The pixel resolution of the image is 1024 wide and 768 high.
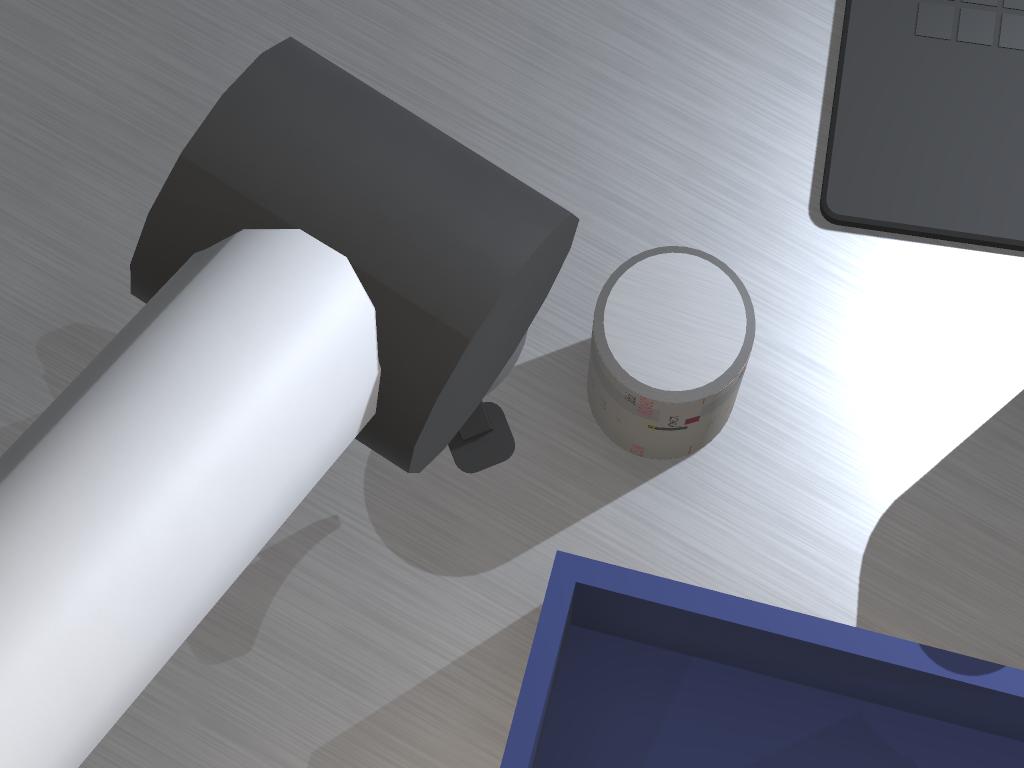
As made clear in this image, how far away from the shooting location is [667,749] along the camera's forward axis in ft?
4.205

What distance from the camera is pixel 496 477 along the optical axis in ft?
4.304

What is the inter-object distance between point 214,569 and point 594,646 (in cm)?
43.2

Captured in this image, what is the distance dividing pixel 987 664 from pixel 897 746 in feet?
0.396

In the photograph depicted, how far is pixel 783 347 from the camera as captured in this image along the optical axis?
1.325 meters

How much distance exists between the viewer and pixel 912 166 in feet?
4.369

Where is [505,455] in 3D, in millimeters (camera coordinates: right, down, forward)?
(-3, 29, 1188)

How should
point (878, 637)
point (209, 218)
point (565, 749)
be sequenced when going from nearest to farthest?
point (209, 218) < point (878, 637) < point (565, 749)

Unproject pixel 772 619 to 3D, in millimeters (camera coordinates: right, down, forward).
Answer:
(103, 93, 1177)

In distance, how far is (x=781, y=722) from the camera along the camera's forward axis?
128.4cm

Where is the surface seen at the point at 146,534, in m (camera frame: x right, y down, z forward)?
(-0.106, 0.044, 0.861)

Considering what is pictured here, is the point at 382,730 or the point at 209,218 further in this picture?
the point at 382,730

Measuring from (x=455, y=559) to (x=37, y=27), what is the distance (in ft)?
1.028

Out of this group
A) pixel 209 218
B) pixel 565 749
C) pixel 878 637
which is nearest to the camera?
pixel 209 218

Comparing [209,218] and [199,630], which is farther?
[199,630]

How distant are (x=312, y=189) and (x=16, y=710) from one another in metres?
0.208

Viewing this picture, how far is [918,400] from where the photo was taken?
4.329ft

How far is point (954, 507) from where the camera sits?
1.309m

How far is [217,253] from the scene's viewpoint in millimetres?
937

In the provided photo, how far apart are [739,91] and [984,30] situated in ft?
0.374

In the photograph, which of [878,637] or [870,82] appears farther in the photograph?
[870,82]

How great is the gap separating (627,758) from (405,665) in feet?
0.343

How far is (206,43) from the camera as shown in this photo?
4.455 feet
